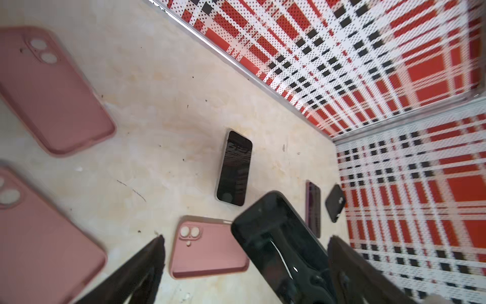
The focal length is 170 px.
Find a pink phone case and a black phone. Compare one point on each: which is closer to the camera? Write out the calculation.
Pink phone case: at (213, 254), depth ≈ 29.5 cm
Black phone: at (287, 254), depth ≈ 17.7 cm
Comparison: 17.7 < 29.5
Closer: black phone
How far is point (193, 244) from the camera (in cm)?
27.9
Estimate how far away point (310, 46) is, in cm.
46.6
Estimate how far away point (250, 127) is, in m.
0.44
